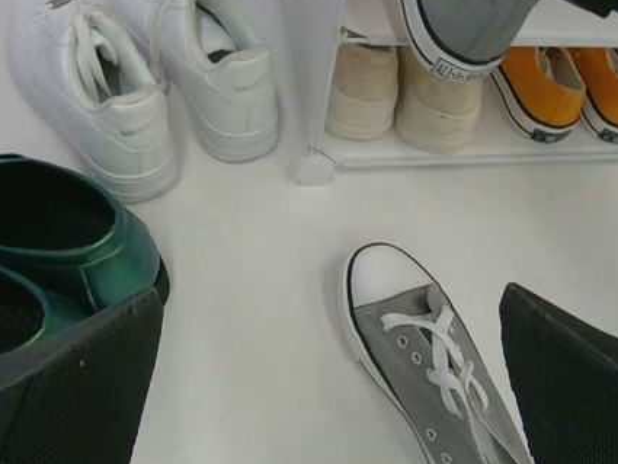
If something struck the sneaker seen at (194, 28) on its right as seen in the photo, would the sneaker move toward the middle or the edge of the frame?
the edge
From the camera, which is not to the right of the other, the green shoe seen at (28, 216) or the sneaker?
the green shoe
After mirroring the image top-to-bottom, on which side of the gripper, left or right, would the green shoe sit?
left
